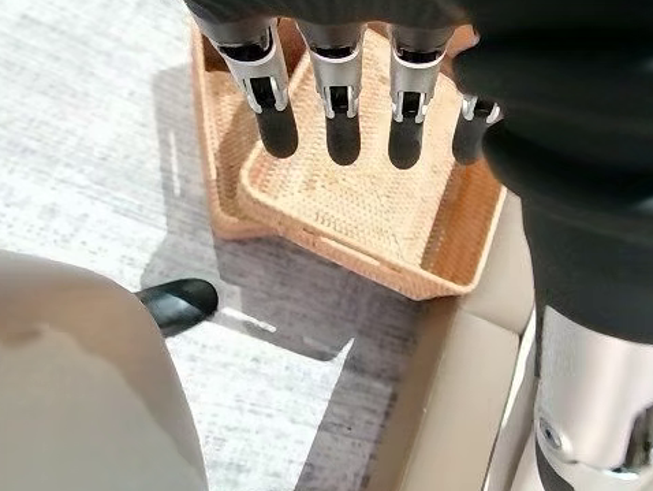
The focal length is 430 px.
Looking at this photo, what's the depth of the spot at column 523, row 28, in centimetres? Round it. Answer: Its depth is about 5 centimetres.
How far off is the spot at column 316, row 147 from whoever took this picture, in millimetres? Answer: Its depth is about 524 millimetres.
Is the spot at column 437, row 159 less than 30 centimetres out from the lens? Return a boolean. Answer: false
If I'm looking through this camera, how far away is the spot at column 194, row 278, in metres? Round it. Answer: Its depth is about 0.58 metres.
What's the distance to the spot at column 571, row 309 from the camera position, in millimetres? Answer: About 58 millimetres from the camera.
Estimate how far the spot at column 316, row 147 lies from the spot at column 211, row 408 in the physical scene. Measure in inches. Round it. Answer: 15 inches
